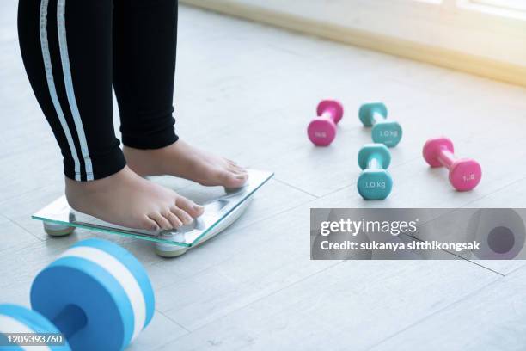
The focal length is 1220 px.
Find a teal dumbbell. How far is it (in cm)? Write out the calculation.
Position in the image: (375, 172)
Endpoints: (374, 144), (375, 199)
Span in pixels = sqrt((375 - 374)^2 + (199 - 144)^2) = 55 px
Actual span ≈ 9.9 cm
Distance from the camera = focal length * actual span / span in pixels = 1220 * 9.9 / 55 = 219.6 cm
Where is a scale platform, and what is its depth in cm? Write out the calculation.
Position in the image: (174, 238)
Endpoints: (45, 230), (272, 176)
Span in pixels = sqrt((272 - 45)^2 + (230 - 176)^2) = 233 px
Actual span ≈ 40.2 cm
Distance from the camera = focal length * actual span / span in pixels = 1220 * 40.2 / 233 = 210.5 cm
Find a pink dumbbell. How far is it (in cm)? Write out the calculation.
Position in the image: (455, 166)
Endpoints: (426, 141), (477, 184)
Span in pixels = sqrt((477 - 426)^2 + (184 - 141)^2) = 67 px
Actual span ≈ 12.2 cm
Distance from the camera = focal length * actual span / span in pixels = 1220 * 12.2 / 67 = 222.1 cm
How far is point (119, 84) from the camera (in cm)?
213.2
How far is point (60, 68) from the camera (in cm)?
193.0
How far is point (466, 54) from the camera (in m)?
2.94
